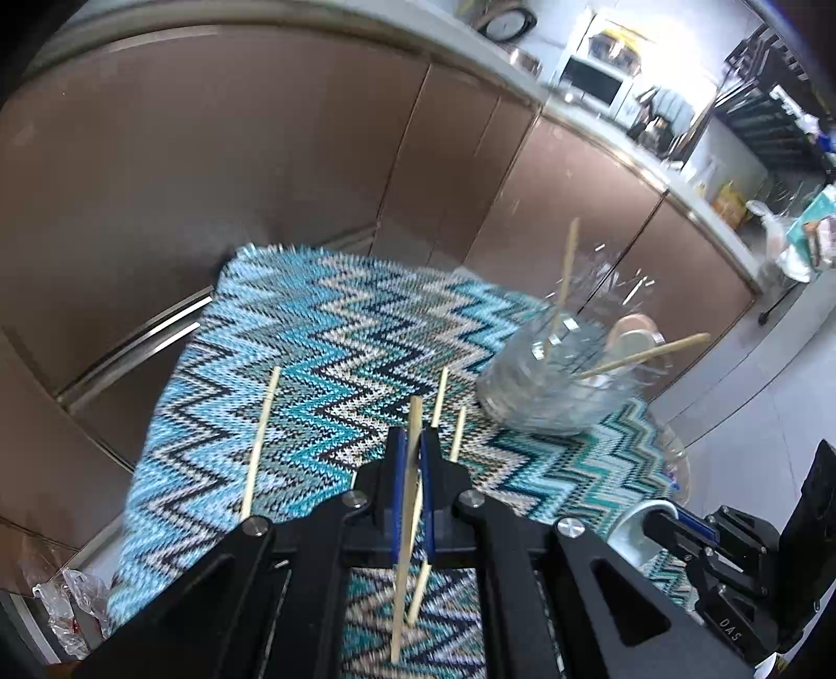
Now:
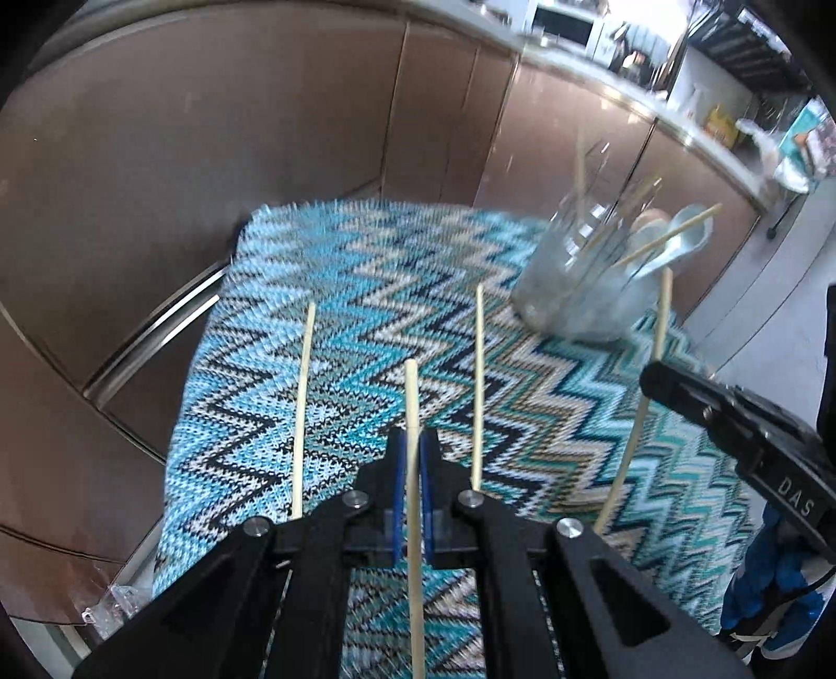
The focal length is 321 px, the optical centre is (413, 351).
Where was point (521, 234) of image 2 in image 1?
[502, 310]
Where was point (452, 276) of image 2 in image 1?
[421, 352]
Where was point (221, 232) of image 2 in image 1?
[206, 260]
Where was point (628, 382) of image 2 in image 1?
[580, 478]
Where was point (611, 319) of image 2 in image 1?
[572, 419]
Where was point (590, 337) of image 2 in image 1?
[549, 431]
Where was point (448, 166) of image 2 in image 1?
[448, 213]
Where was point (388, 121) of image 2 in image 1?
[392, 165]
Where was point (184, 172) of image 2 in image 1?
[173, 201]
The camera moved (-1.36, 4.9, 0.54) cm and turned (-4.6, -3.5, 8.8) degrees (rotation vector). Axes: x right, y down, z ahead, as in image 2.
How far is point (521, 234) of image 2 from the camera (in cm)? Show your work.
Same point in image 1: (502, 310)
Lens distortion: too large to triangulate
Depth by eye ~ 38.0 cm
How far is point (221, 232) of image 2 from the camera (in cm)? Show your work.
Same point in image 1: (206, 260)
Lens distortion: too large to triangulate
Depth by eye ~ 30.2 cm
